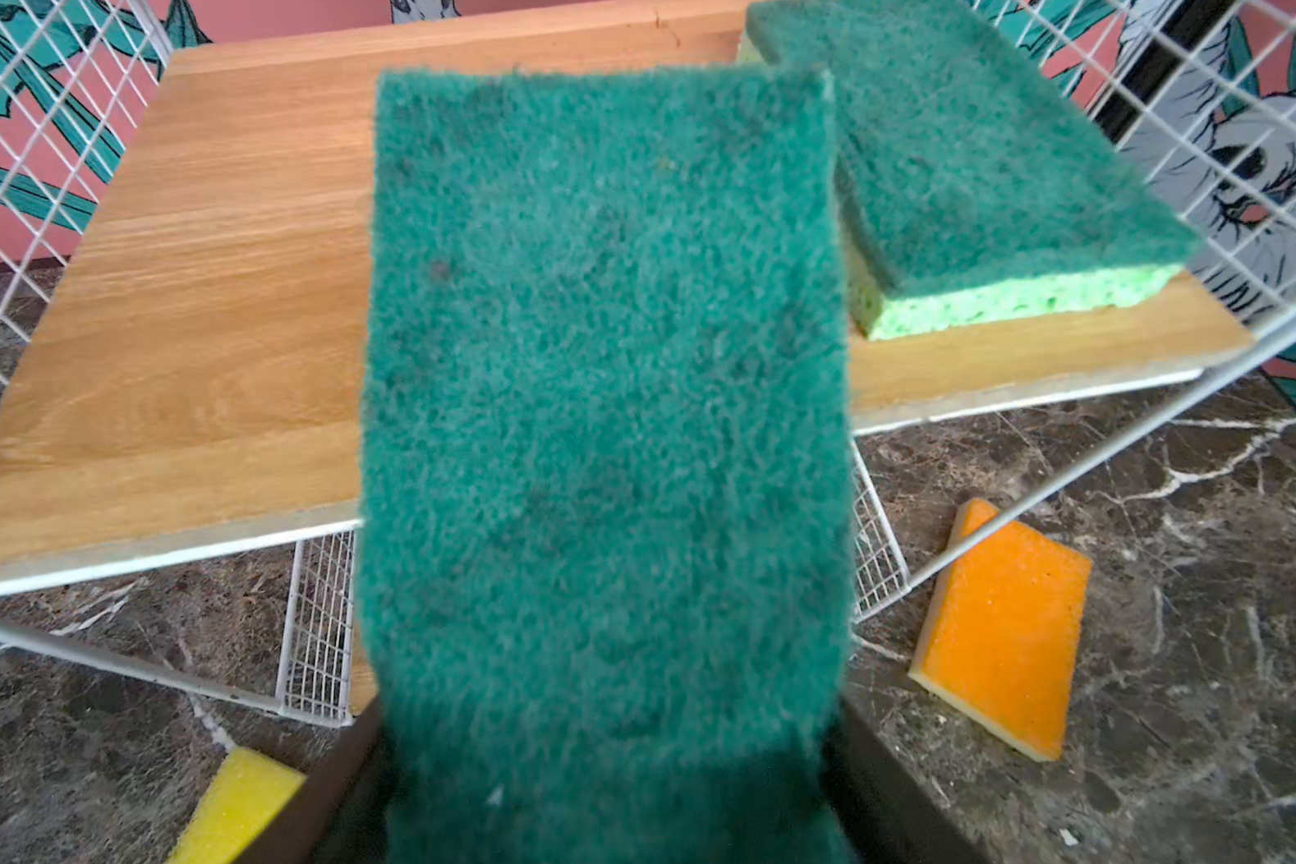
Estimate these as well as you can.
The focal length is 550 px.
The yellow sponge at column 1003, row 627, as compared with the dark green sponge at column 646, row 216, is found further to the right in the image.
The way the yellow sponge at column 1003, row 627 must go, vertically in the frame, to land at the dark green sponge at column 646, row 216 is up.
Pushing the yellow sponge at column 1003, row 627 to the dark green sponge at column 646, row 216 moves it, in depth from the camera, closer
